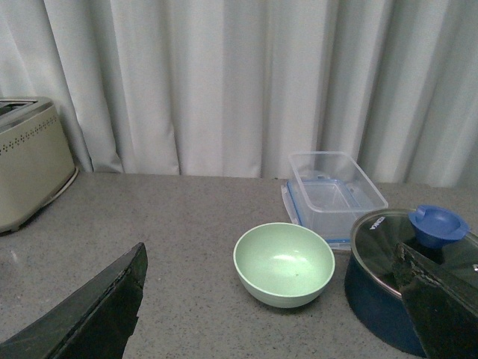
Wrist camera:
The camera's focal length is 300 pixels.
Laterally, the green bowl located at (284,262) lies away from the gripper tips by 5.9 cm right.
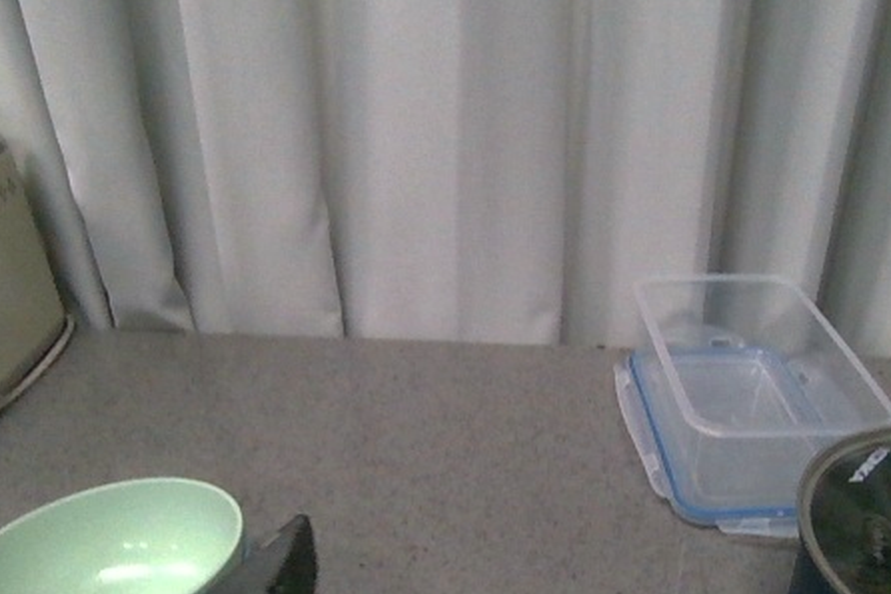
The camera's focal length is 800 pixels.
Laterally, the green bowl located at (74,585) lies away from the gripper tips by 23.5 cm left.
